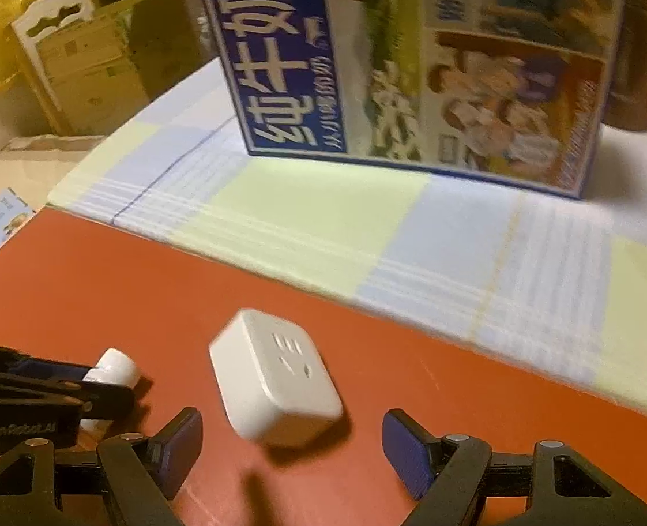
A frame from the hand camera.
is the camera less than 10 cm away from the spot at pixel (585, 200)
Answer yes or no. No
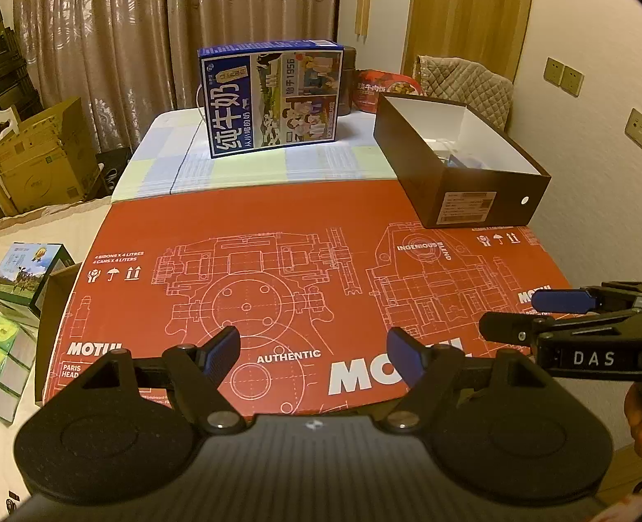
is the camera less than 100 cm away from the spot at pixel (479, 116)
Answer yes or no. Yes
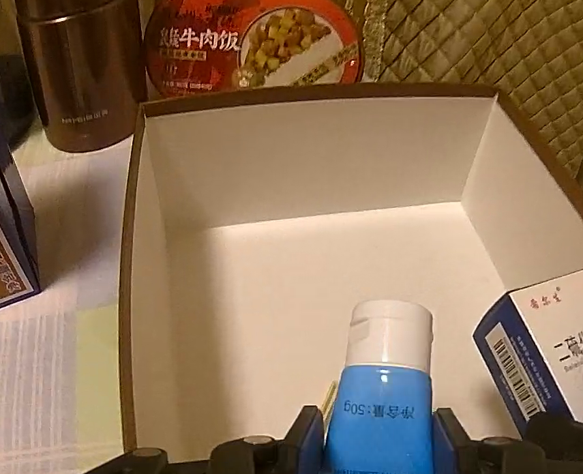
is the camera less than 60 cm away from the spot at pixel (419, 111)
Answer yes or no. Yes
